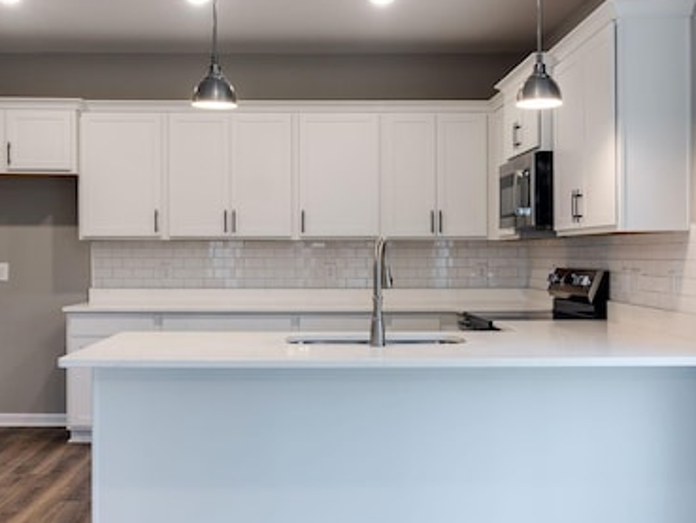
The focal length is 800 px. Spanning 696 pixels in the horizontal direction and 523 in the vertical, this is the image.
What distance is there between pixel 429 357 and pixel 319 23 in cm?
290

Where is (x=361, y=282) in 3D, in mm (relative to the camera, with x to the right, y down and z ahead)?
(90, 145, 5575)

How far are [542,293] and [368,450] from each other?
2759 millimetres

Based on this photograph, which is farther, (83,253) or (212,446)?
(83,253)

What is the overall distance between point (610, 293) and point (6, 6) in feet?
12.0

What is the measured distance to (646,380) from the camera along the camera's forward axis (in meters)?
2.90

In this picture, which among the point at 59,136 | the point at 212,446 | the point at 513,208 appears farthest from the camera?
the point at 59,136

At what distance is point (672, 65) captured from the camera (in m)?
3.19

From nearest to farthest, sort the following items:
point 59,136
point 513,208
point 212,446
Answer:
point 212,446 < point 513,208 < point 59,136

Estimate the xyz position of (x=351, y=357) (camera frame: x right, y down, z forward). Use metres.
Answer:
(0.01, 0.32, 2.62)

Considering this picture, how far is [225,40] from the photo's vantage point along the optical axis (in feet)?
17.2

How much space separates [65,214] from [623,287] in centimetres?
372

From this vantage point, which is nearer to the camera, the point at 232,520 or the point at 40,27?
the point at 232,520

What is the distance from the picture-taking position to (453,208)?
529cm

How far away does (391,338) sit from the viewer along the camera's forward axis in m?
3.19

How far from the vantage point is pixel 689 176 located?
10.4 ft

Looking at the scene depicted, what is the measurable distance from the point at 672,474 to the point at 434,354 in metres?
1.02

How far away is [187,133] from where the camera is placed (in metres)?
5.19

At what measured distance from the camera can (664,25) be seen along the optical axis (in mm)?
3173

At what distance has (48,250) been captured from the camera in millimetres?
5530

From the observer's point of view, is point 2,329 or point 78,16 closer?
point 78,16

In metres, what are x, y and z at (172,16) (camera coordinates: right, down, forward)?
(-1.03, -1.44, 4.69)

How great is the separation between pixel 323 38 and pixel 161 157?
1308 millimetres
